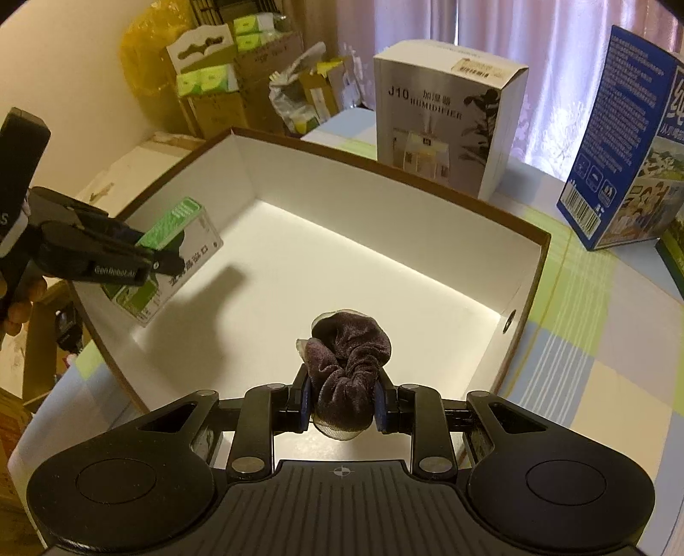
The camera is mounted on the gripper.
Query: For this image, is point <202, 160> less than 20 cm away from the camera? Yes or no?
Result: No
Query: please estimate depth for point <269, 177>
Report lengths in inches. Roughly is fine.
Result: Approx. 14 in
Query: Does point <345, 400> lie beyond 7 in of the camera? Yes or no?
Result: No
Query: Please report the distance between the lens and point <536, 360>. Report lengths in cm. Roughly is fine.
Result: Approx. 26 cm
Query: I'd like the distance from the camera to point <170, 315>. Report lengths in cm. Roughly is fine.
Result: Approx. 32 cm
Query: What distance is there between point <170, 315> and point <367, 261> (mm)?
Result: Approx. 227 mm
